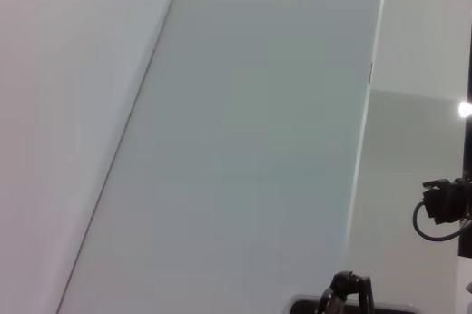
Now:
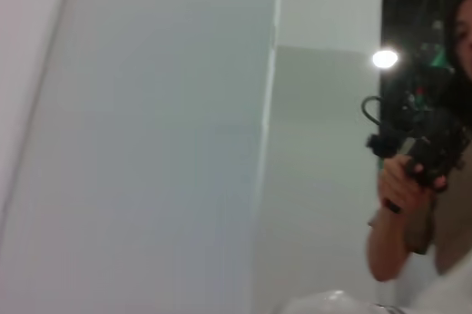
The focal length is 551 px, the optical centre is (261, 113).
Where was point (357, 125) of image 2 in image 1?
[441, 175]
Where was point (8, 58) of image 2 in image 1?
[109, 81]
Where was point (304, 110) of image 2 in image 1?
[385, 155]
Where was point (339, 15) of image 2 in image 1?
[425, 60]
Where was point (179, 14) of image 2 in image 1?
[275, 46]
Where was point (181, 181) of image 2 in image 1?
[271, 217]
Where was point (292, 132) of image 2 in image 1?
[371, 178]
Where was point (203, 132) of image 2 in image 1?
[295, 167]
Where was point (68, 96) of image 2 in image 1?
[161, 122]
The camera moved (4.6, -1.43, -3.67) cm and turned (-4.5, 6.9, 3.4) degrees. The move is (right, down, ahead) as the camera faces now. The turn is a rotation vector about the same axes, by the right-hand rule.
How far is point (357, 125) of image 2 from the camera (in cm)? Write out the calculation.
In image 1: (441, 175)
Lens distortion: small
Without the rotation = (441, 175) rotated by (4.5, -6.9, -3.4) degrees = (371, 122)
Parallax in x = 371 - 357 = 14 px
Pixels from centre = 371 - 261 = 110 px
Depth = (focal length * move right - pixels from centre * move ahead) / parallax = (551 * 4.6 - 110 * (-3.67)) / 14 = (2534.6 - (-403.7)) / 14 = 2938.3 / 14 = 209.9 cm
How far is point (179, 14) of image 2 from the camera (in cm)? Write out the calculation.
In image 1: (275, 46)
Lens distortion: small
Without the rotation = (275, 46) rotated by (4.5, -6.9, -3.4) degrees = (203, 2)
Parallax in x = 203 - 179 = 24 px
Pixels from centre = 203 - 261 = -58 px
Depth = (focal length * move right - pixels from centre * move ahead) / parallax = (551 * 4.6 - (-58) * (-3.67)) / 24 = (2534.6 - 212.86) / 24 = 2321.74 / 24 = 96.7 cm
